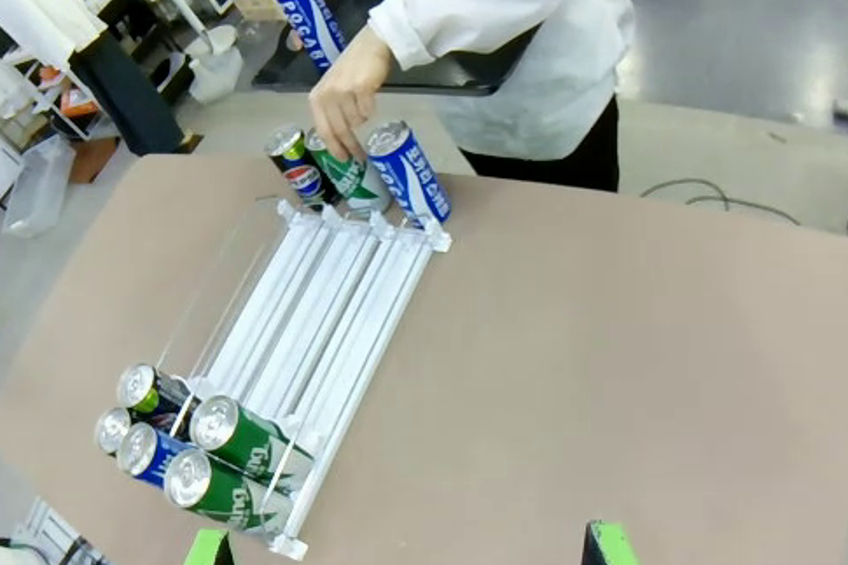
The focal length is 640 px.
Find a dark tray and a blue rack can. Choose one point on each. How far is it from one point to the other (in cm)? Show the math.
Dark tray: at (467, 74), depth ≈ 63.9 cm
Blue rack can: at (394, 149), depth ≈ 62.2 cm
Gap across the image ≈ 11.9 cm
Depth gap = 63.9 - 62.2 = 1.7 cm
Straight-line distance = √(gap across the image² + depth gap²) = √(11.9² + 1.7²) = 12.0 cm
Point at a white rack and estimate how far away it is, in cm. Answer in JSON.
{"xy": [296, 357], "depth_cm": 70.2}
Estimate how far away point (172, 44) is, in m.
2.965
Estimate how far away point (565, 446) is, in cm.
54.9
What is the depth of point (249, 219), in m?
0.857
